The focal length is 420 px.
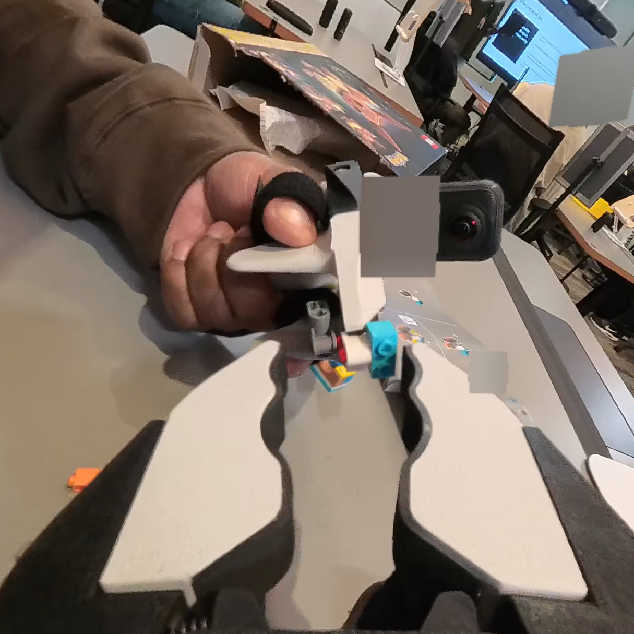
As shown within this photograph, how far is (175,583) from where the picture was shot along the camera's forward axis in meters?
0.059

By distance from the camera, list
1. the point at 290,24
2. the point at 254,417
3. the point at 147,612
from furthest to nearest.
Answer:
the point at 290,24 > the point at 254,417 > the point at 147,612

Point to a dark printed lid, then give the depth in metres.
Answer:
[333, 100], 0.529 metres

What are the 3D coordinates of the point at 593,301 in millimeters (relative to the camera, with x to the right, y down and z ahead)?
(1598, -70, 2344)

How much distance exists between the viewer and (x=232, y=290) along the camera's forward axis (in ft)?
0.701

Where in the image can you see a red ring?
(343, 354)

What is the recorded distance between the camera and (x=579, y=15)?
16.409 ft

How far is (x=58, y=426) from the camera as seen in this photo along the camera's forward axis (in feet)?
0.647

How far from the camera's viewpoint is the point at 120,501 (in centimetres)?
7.3

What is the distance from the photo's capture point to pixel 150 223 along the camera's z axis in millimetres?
265

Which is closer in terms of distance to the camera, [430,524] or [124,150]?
[430,524]

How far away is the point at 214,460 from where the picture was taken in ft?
0.267

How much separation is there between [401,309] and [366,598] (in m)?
0.263

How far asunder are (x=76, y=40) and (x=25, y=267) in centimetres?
14.5

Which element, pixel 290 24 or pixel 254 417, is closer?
pixel 254 417

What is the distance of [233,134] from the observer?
0.905 ft

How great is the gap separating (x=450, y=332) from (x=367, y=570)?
24.5 centimetres

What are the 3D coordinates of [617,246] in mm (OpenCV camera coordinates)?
(1892, -423, 2592)

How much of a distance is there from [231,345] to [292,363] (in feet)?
0.326
